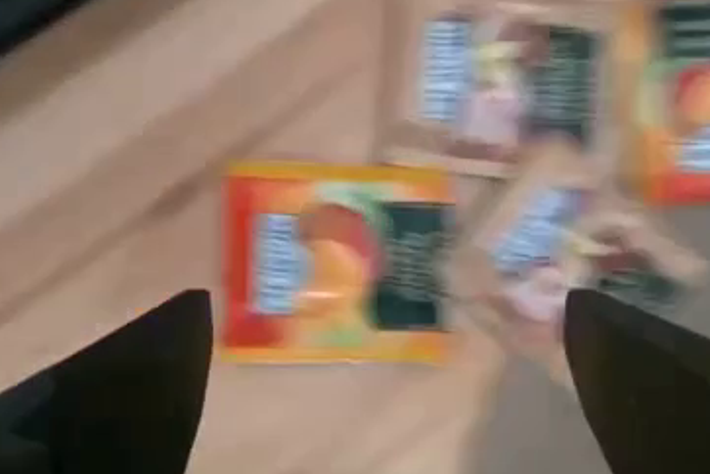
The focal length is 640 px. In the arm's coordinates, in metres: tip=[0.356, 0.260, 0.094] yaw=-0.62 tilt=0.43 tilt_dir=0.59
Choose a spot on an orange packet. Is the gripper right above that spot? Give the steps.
Orange packet: pixel (335, 261)
Going straight down, the gripper lands at: (320, 286)
Gap right in the picture ≈ 0.006 m
Gap up in the picture ≈ 0.008 m
Picture right, in the arm's axes = (cos(yaw), sin(yaw)) = (cos(-0.62), sin(-0.62)) = (0.814, -0.581)
Picture up, in the arm's axes = (-sin(yaw), cos(yaw)) = (0.581, 0.814)
Move = gap right × picture right + gap up × picture up = 0.006 × (0.814, -0.581) + 0.008 × (0.581, 0.814) = (0.010, 0.003) m
Goal = tip + move = (0.356, 0.260) + (0.010, 0.003) = (0.366, 0.263) m
Length of the move = √(0.010² + 0.003²) = 0.010 m
Lined up (within 0.02 m)? 0.010 < 0.02, so yes
